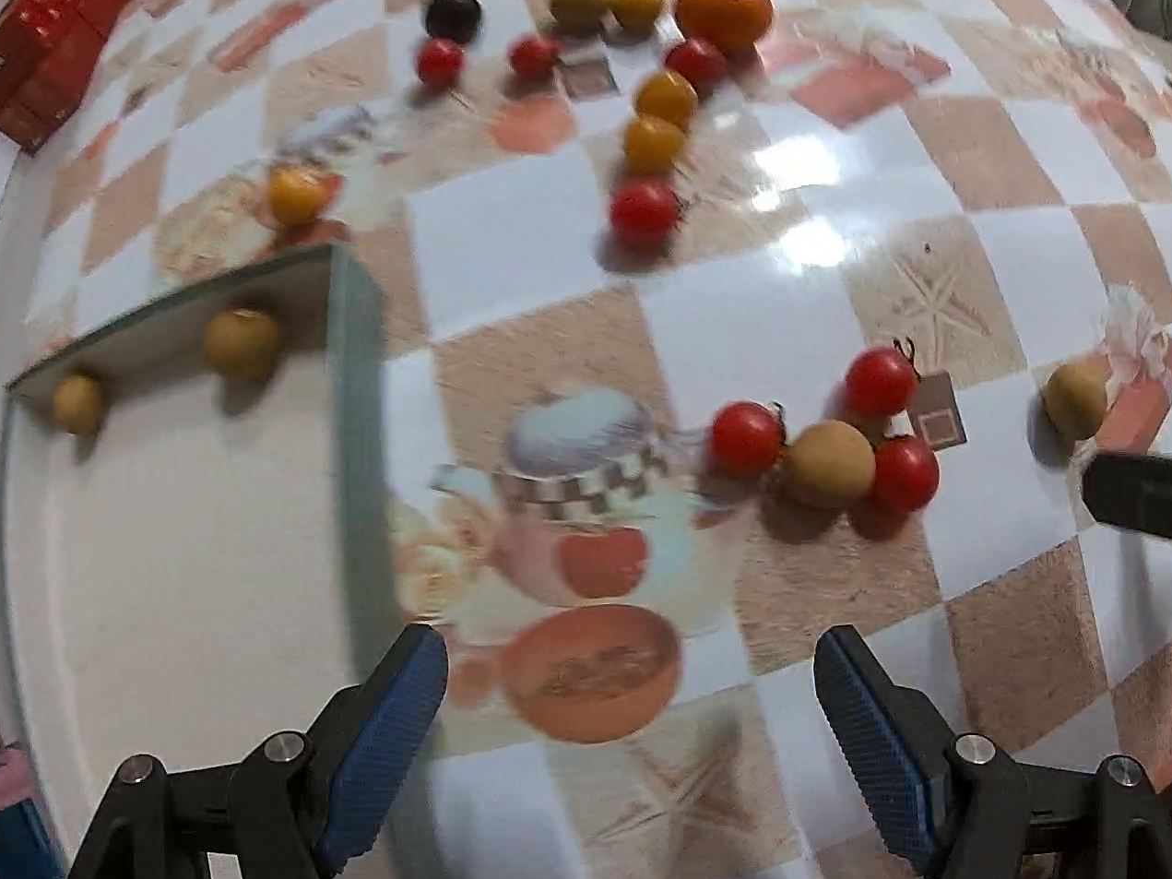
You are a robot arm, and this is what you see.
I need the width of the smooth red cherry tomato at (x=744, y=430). 2.0 centimeters
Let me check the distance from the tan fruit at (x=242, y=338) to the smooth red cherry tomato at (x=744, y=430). 15.7 centimeters
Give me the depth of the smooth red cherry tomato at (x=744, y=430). 15.0 centimeters
